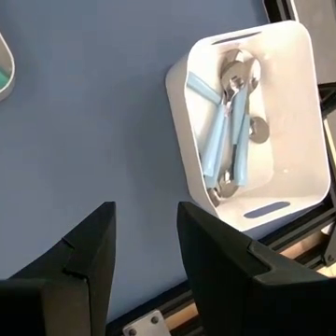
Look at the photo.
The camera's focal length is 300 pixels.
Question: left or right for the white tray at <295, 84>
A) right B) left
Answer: A) right

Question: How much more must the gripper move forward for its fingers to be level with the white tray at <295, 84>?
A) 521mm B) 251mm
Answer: B) 251mm

